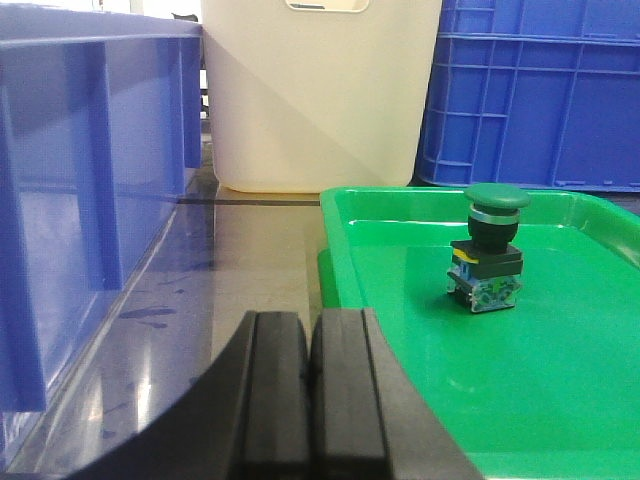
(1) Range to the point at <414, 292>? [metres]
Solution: 0.339 m
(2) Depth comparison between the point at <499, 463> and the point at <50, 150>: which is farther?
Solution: the point at <50, 150>
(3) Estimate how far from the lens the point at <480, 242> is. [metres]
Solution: 0.304 m
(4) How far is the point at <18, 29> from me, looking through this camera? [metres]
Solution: 0.150 m
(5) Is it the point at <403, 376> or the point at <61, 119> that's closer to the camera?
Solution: the point at <403, 376>
